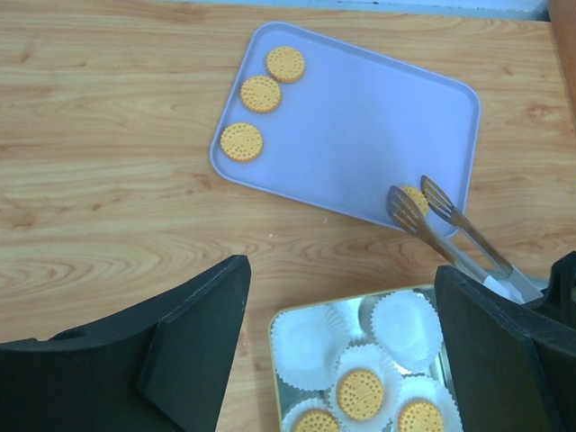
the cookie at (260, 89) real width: 0.05 meters.
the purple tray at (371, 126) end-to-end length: 0.31 meters.
